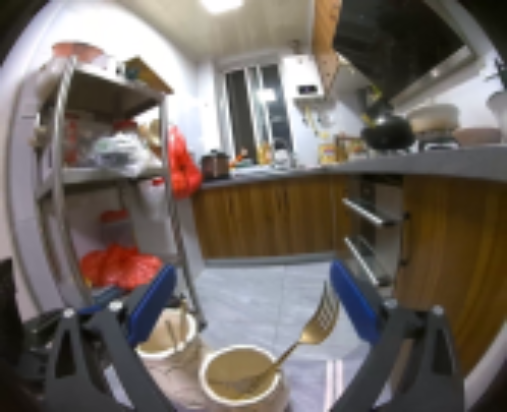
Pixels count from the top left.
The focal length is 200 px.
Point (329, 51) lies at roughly 109.8 centimeters from the camera.
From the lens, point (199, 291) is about 137.8 centimeters away.
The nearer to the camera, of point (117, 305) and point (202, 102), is point (117, 305).
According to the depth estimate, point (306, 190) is 147.7 centimeters from the camera.
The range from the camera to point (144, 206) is 99.5 centimeters.
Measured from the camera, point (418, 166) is 27.6 centimeters away.
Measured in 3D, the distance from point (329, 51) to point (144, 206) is 176.2 centimeters.
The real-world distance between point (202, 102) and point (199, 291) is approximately 193.8 centimeters.
